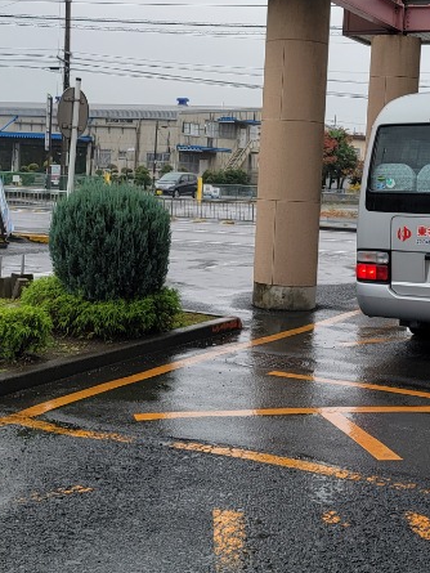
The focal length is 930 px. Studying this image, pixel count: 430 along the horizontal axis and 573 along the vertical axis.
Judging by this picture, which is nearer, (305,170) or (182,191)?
(305,170)

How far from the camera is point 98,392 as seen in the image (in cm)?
732

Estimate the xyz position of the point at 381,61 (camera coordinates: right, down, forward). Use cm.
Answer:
(295, -397, 1607)

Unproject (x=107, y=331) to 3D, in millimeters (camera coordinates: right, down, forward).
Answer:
(-986, 400, 8670)

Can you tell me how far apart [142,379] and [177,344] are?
1.45 meters

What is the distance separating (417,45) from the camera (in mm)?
16184

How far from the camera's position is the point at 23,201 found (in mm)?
44323

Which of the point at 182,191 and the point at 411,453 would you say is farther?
the point at 182,191

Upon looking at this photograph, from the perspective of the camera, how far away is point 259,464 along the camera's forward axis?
5.61 meters

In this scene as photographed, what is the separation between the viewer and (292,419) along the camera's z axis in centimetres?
674

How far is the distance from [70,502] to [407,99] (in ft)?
20.0

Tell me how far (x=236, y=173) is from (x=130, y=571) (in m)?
66.9

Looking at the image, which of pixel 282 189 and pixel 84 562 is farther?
pixel 282 189

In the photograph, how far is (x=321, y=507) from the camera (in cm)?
490

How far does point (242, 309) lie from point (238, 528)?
309 inches

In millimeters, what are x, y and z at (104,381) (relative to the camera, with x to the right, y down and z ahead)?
(-886, 753, 7661)

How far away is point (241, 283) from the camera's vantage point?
616 inches

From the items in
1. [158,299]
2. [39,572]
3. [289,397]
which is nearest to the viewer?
[39,572]

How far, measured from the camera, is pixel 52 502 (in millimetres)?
4887

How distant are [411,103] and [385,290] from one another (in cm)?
196

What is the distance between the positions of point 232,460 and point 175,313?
3851 mm

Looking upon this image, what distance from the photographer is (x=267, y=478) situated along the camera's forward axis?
5362 mm

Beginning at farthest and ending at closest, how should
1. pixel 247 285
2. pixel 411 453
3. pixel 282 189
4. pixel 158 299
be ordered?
pixel 247 285, pixel 282 189, pixel 158 299, pixel 411 453
